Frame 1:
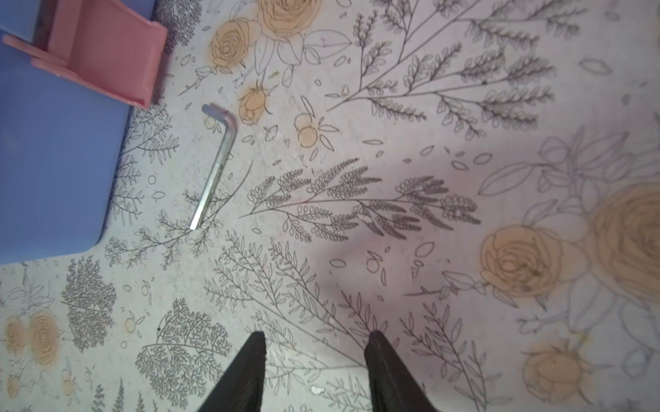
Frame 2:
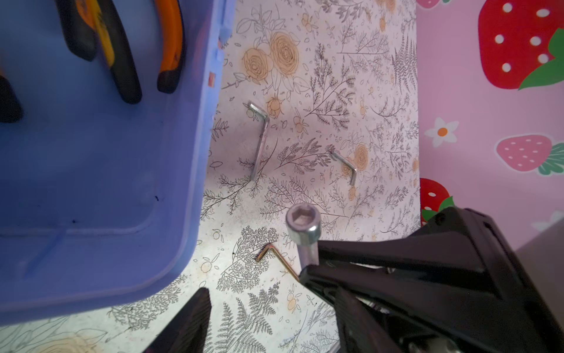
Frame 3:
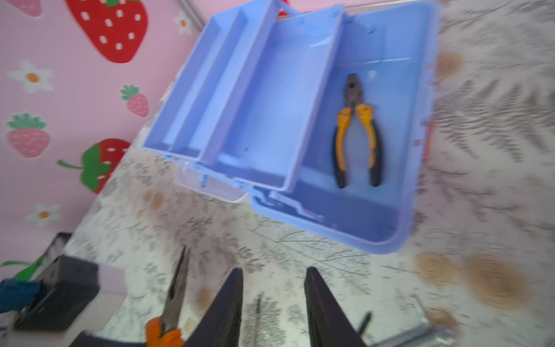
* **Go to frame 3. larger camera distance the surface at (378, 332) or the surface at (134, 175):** the surface at (134, 175)
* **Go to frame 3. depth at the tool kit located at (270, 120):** 244 mm
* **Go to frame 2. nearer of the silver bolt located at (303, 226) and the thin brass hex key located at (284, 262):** the silver bolt
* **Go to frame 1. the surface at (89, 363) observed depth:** 169 mm
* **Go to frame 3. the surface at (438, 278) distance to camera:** 183 mm
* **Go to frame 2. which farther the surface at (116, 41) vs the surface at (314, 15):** the surface at (314, 15)
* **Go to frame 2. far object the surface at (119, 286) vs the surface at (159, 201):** the surface at (159, 201)
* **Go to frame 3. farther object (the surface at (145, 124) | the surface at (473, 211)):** the surface at (145, 124)
